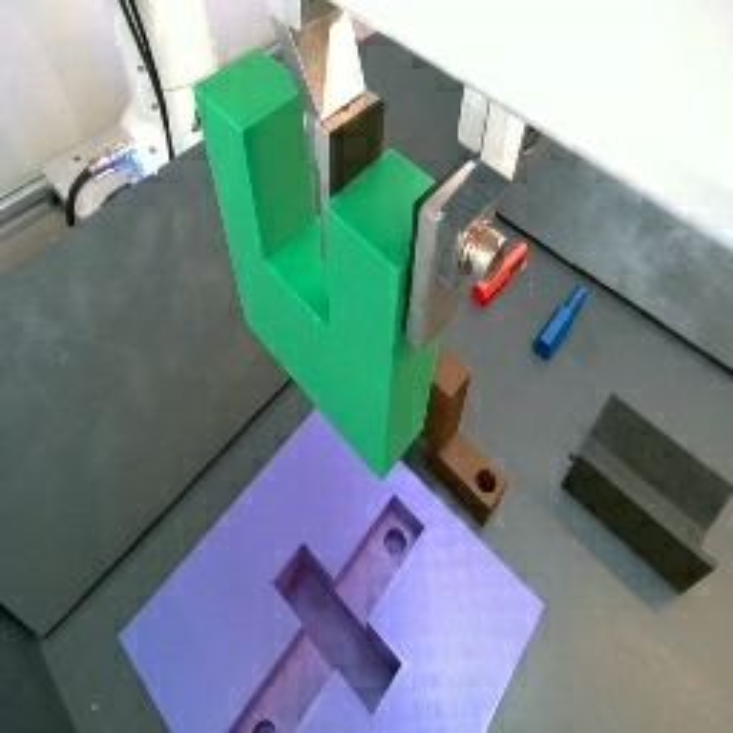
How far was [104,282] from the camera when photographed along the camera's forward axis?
401mm

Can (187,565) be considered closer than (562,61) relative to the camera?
No

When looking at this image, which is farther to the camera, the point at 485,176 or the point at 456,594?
the point at 456,594

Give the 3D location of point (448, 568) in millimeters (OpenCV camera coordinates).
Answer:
(72, 119, 356)

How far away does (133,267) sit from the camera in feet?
1.36

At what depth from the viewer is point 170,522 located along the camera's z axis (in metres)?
0.43

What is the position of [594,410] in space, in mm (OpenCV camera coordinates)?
(260, 34, 490)

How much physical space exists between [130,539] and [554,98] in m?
0.45

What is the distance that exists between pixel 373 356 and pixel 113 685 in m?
0.35

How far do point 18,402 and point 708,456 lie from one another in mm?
655

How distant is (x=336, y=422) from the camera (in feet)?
0.72

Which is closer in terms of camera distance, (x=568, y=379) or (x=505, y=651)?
(x=505, y=651)

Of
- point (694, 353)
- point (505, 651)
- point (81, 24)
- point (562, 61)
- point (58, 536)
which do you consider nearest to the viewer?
point (562, 61)

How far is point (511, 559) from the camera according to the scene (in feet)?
1.35

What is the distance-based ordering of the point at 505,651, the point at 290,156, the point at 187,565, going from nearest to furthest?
the point at 290,156 → the point at 505,651 → the point at 187,565

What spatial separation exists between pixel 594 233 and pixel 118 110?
763 millimetres

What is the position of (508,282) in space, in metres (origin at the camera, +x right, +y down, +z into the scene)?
(0.197, -0.086, 0.585)

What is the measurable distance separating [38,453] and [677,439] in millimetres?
616

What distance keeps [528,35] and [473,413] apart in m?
0.44

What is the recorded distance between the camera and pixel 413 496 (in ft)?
1.26

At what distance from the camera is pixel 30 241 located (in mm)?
681

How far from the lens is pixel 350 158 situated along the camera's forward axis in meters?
0.15

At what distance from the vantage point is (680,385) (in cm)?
50.7
